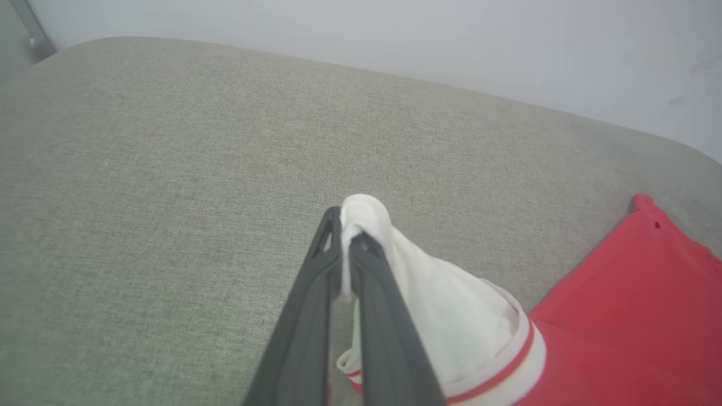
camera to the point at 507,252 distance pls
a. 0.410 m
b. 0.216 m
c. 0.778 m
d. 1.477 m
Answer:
b. 0.216 m
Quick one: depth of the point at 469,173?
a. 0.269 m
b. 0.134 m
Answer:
a. 0.269 m
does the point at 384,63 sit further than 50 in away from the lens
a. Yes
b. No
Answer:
b. No
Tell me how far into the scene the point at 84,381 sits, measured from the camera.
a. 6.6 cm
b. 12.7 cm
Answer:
b. 12.7 cm
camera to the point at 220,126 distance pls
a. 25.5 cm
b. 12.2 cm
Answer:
a. 25.5 cm
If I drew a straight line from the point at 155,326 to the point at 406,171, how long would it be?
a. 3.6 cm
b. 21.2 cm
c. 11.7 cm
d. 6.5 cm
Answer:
b. 21.2 cm
